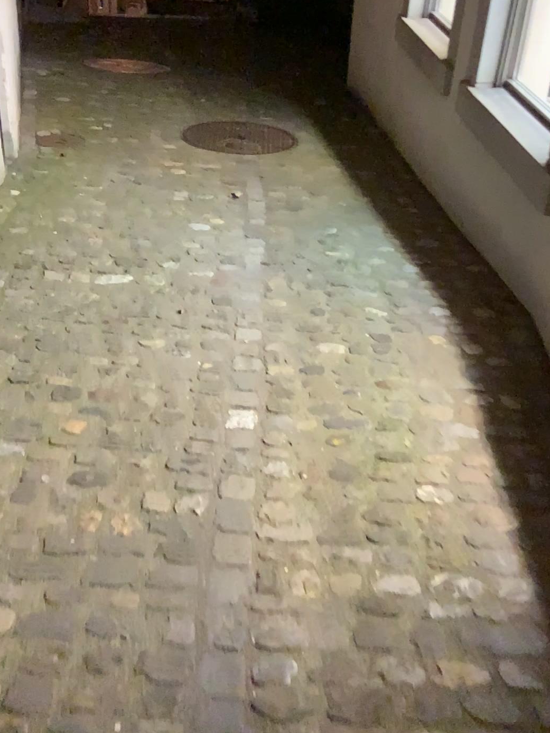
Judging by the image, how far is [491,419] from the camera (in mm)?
2318

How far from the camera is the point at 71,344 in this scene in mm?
2634

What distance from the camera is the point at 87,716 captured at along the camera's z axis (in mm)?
1432

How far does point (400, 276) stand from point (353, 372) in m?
0.83

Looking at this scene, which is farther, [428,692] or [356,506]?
[356,506]

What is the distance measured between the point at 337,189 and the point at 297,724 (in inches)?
126

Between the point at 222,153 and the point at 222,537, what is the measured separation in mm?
3251

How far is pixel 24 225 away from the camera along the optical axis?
139 inches

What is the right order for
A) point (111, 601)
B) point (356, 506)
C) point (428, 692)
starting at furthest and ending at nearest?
point (356, 506) → point (111, 601) → point (428, 692)

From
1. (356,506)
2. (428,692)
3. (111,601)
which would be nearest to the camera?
(428,692)

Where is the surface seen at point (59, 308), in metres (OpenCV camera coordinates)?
(-0.73, -0.20, 2.86)

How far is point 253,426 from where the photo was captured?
2.27 metres

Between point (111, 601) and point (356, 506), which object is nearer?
point (111, 601)

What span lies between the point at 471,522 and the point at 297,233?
1989 mm

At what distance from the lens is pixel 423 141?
4.37 m

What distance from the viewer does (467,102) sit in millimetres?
3641

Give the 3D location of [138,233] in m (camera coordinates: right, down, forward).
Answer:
(-0.57, -0.56, 3.52)

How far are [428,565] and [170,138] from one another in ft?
12.2

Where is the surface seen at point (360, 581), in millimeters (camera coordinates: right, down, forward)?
(180, 451, 1749)

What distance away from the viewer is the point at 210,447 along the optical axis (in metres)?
2.18

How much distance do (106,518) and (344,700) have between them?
701 mm

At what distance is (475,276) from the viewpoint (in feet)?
10.8
